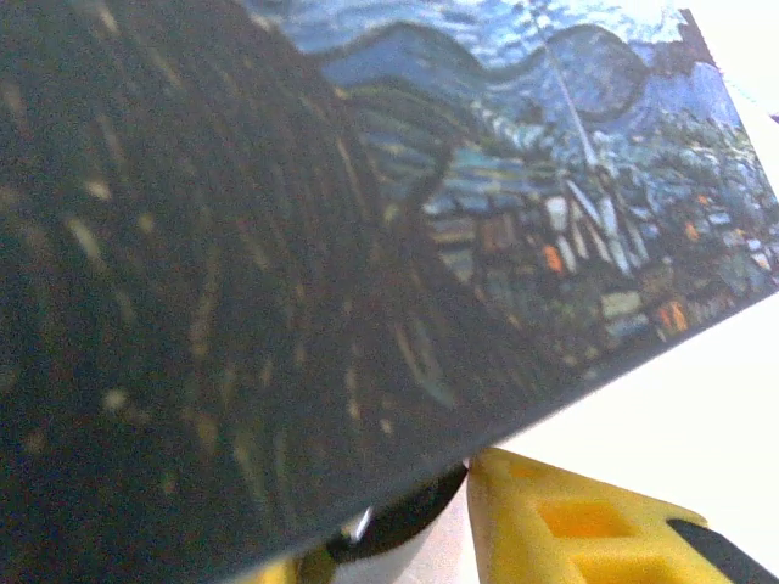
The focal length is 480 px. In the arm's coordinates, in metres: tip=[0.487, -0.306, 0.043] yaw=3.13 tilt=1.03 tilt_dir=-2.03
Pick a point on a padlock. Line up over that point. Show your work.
Padlock: at (409, 521)
Where the gripper would land: (339, 479)
Gap right in the picture: about 0.002 m
Gap up in the picture: about -0.008 m
Picture right, in the arm's axes = (cos(yaw), sin(yaw)) = (cos(3.13), sin(3.13)) = (-1.000, 0.012)
Picture up, in the arm's axes = (-sin(yaw), cos(yaw)) = (-0.012, -1.000)
Move = gap right * picture right + gap up * picture up = 0.002 * (-1.000, 0.012) + (-0.008) * (-0.012, -1.000) = (-0.002, 0.008) m
New position = tip + move = (0.487, -0.306) + (-0.002, 0.008) = (0.485, -0.298) m
Length of the move = sqrt((-0.002)^2 + 0.008^2) = 0.008 m
Lined up already (within 0.02 m)? 0.008 < 0.02, so yes
